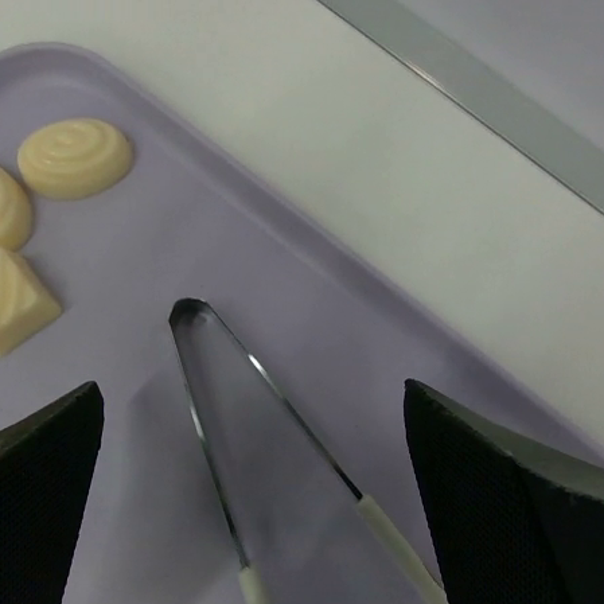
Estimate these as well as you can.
As seen in the frame, on which horizontal side of the fingertips is the lilac tray located at (190,225)?
Left.
camera frame: the location of the metal tweezers located at (256,597) relative to the lilac tray located at (190,225), as left/right, up/down, forward/back distances?
Right by 2.3 cm / down by 11.5 cm / back by 2.8 cm.
